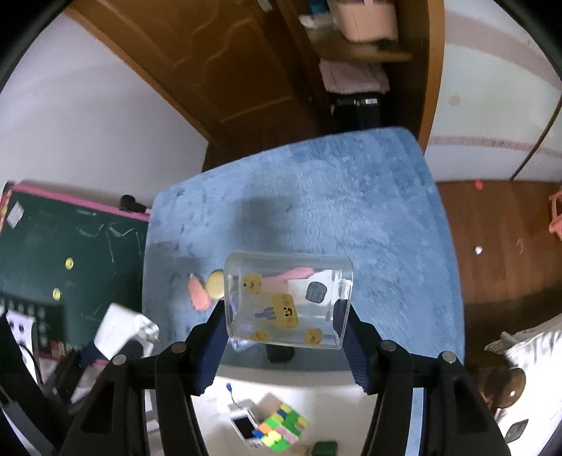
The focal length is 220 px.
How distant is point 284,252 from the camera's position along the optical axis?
0.341 m

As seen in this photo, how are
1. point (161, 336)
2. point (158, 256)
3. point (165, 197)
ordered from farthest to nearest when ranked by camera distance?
1. point (165, 197)
2. point (158, 256)
3. point (161, 336)

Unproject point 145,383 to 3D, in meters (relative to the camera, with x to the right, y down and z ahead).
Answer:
(-0.053, 0.052, 0.058)

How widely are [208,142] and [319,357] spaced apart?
1.550m

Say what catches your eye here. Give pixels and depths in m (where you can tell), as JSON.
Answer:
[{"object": "mat", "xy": [351, 196], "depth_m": 0.324}, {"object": "tray", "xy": [334, 396], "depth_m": 0.255}, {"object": "clear plastic box", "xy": [286, 298]}, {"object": "yellow disc", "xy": [215, 284], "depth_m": 0.352}]

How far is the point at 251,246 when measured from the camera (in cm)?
36.5

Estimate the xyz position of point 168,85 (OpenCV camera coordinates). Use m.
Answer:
(-0.662, -0.935, 0.847)

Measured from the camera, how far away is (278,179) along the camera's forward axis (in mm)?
380

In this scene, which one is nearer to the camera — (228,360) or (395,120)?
(228,360)

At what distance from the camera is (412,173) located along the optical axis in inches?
11.59

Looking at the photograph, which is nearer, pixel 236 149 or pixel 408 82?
pixel 408 82

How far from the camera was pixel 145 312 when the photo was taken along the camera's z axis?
427 millimetres

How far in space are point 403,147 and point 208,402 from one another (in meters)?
0.565

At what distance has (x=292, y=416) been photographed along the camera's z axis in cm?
25.2

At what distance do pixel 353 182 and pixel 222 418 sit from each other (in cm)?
48.3

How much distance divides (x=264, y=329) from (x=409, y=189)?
312 millimetres

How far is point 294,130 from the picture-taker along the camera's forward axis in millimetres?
1234

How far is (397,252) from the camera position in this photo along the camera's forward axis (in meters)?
0.280
